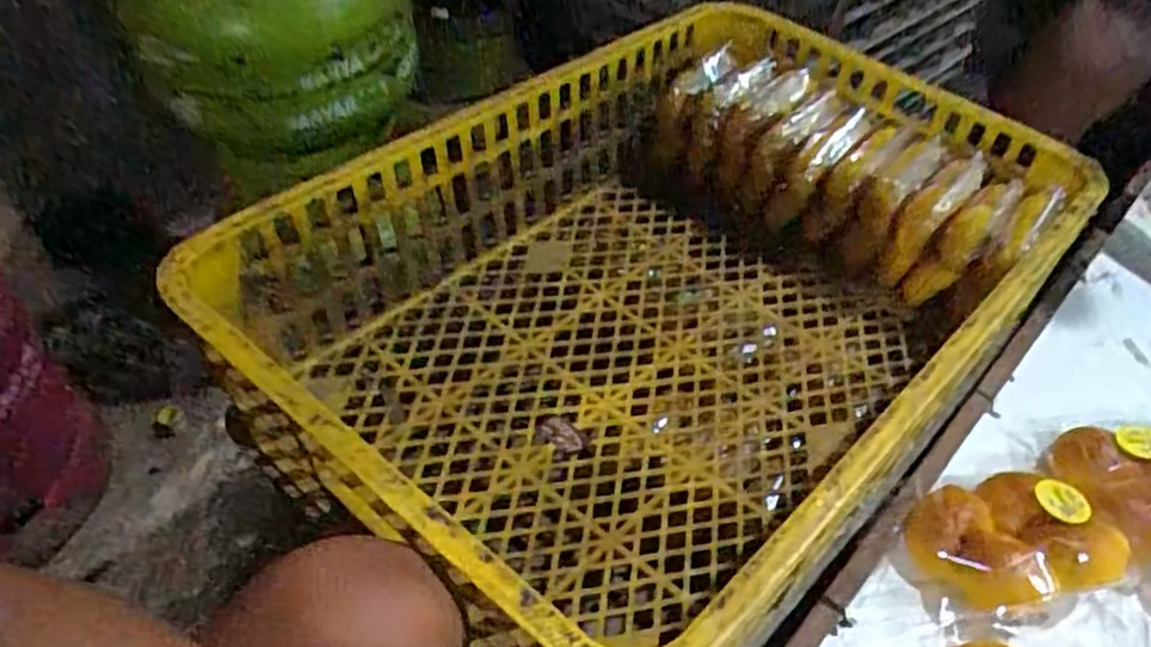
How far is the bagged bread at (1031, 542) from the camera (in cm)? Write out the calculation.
Endpoints: (913, 569), (1114, 524)
True span ~ 14.1 cm
Span in the image = sqrt((1114 - 913)**2 + (569 - 524)**2) = 206 px
Focal length ~ 790 px
Depth = focal length * true span / span in the image = 790 * 14.1 / 206 = 54.1 cm
